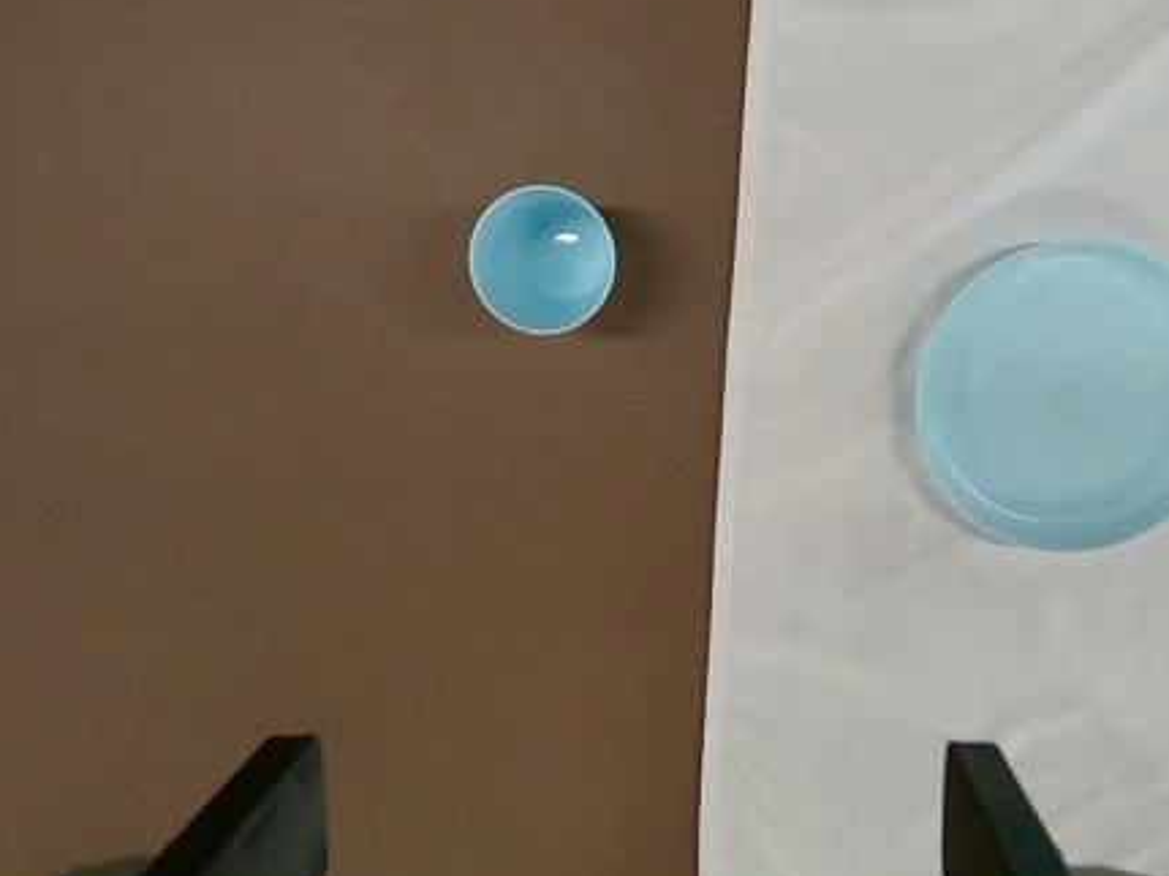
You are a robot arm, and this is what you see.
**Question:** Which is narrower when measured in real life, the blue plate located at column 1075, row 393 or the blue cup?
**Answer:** The blue cup

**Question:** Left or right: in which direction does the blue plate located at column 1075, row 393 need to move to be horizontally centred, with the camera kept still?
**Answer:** Left

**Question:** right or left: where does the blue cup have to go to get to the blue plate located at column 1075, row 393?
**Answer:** Right

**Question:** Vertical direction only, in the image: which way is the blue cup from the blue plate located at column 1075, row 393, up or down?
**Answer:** Up

